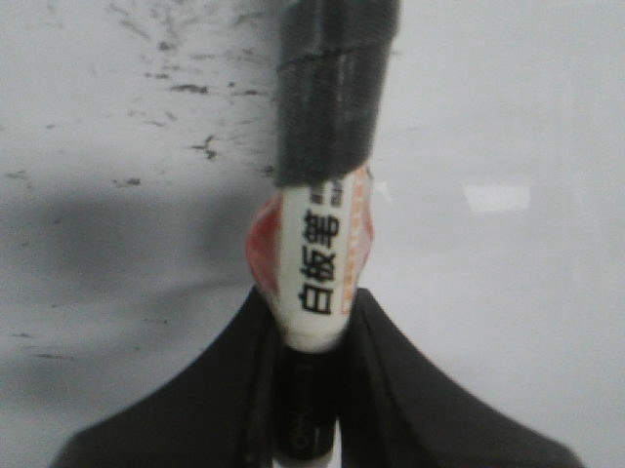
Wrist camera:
| point-to-point distance the surface at (200, 409)–the surface at (423, 126) | 0.088 m |
| range the surface at (435, 156) to the surface at (263, 413) | 0.084 m |
| larger camera distance the surface at (281, 197) or the surface at (435, 156) | The surface at (435, 156) |
| the surface at (513, 28) distance to camera | 0.110 m |
| d(the surface at (281, 197), the surface at (422, 390)) | 0.040 m |
